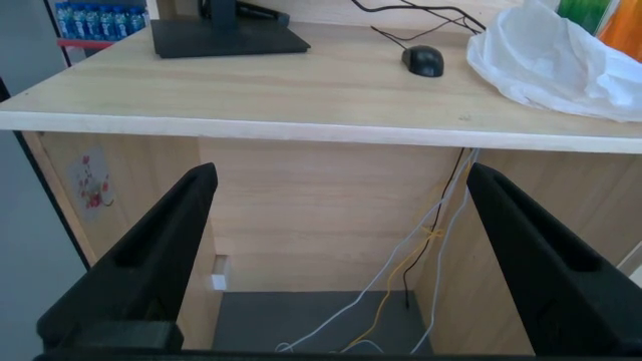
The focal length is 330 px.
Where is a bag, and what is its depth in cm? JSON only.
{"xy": [552, 60], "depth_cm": 37.5}
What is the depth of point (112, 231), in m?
0.508
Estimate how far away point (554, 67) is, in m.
0.373
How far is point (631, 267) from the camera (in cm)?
51.3
